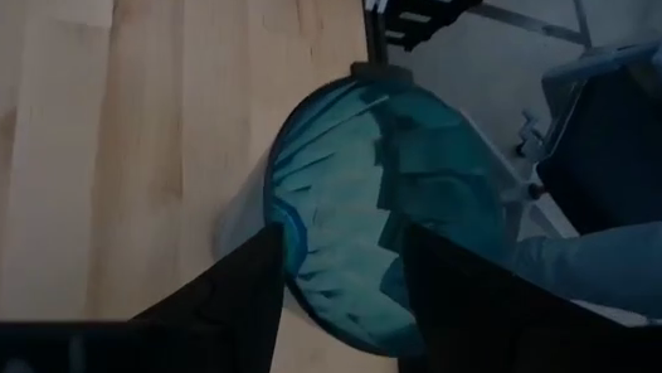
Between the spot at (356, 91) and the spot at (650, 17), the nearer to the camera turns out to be the spot at (356, 91).
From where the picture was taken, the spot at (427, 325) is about 9cm away.
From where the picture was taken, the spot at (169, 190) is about 25cm away.
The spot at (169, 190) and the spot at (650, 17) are 310cm apart.
